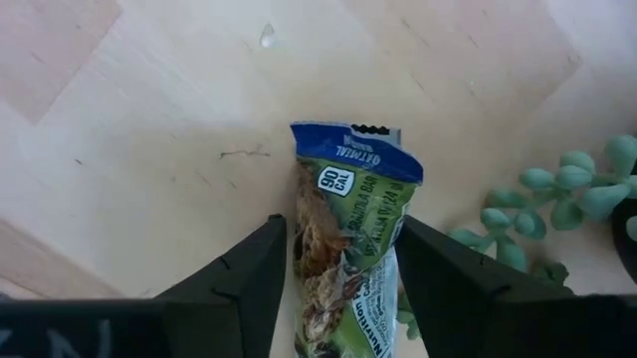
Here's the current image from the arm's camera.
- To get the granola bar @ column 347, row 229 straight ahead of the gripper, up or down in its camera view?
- Up
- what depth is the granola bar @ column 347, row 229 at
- Roughly 3.5 inches
